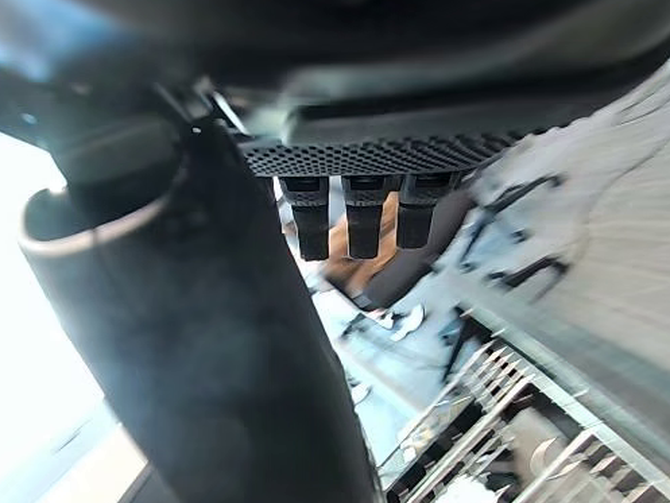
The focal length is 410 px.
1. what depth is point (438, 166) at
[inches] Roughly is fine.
3 in.
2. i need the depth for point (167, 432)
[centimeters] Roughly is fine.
6 cm.
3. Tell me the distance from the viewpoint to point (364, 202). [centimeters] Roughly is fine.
14 cm.
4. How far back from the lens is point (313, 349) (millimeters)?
67 mm.
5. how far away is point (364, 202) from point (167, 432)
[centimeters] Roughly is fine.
10 cm.
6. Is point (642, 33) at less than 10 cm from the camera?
Yes.
